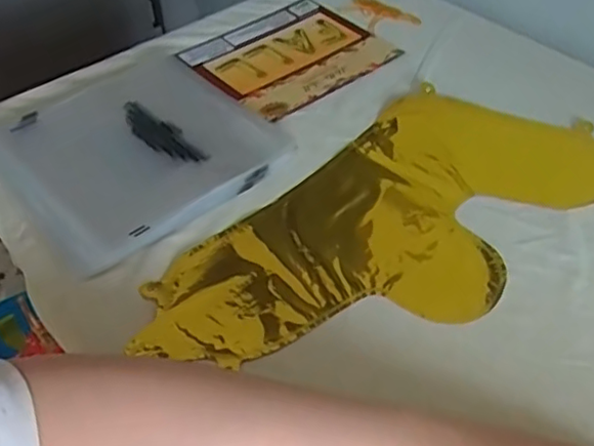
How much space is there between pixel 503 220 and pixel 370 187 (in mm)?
115

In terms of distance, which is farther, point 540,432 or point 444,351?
point 444,351

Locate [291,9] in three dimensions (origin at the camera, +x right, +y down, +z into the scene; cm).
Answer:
(-0.7, -26.0, 79.0)

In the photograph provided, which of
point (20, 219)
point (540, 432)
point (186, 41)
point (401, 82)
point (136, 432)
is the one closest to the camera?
point (136, 432)

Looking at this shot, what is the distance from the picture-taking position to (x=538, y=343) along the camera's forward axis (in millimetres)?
438

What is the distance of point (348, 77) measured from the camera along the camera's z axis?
2.238 feet

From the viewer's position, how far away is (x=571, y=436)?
1.235 ft

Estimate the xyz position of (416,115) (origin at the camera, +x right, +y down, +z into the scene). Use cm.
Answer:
(11.7, -10.5, 62.5)

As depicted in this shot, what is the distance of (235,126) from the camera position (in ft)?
2.00

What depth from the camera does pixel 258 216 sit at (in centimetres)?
53.6

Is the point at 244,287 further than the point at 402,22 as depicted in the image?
No

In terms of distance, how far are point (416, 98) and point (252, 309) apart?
29.8cm

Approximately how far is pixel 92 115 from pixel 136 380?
0.35 meters

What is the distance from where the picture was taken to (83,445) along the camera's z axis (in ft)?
1.04

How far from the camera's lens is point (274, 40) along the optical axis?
0.74 m

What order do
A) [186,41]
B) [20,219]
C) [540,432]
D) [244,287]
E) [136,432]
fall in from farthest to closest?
[186,41]
[20,219]
[244,287]
[540,432]
[136,432]

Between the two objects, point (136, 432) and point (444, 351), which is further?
point (444, 351)

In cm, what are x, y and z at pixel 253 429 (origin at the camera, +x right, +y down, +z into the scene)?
(-2.3, 10.8, 33.2)

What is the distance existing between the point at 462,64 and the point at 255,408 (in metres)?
0.49

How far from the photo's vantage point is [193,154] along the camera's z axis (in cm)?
56.8

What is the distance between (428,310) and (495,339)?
0.05 m

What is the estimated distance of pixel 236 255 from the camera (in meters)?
0.50

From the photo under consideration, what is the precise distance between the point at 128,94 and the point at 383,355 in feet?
1.21
